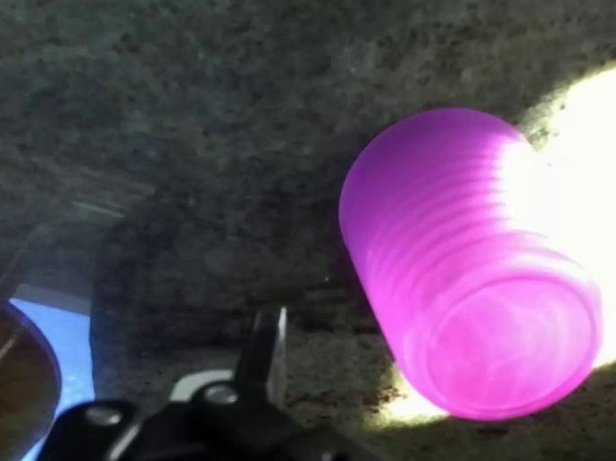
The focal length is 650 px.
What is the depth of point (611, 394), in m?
0.298
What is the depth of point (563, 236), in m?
0.172
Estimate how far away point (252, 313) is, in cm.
26.0
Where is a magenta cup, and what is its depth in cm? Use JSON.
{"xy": [447, 234], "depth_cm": 17.1}
